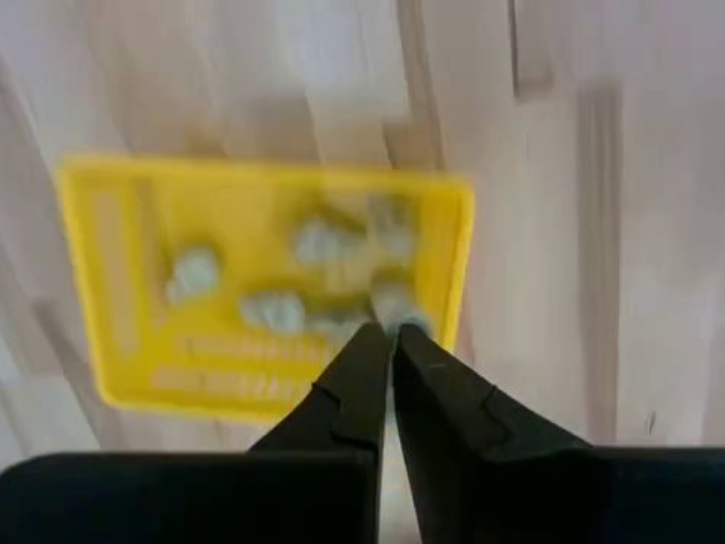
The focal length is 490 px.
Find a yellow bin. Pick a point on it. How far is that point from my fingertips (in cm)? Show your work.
Where the fingertips would meet: pixel (396, 352), depth: about 10.9 cm
Yellow bin: pixel (112, 302), depth: about 21.2 cm
Ahead = object depth - fingertip depth = 21.2 - 10.9 = 10.3 cm
Right of the fingertips: about -11.2 cm
Down from the fingertips: about -0.4 cm
Distance = sqrt(ahead^2 + right^2 + down^2) = sqrt(10.3^2 + (-11.2)^2 + (-0.4)^2) = 15.2 cm
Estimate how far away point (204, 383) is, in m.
0.231
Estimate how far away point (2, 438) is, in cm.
31.5
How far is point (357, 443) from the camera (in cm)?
6.0
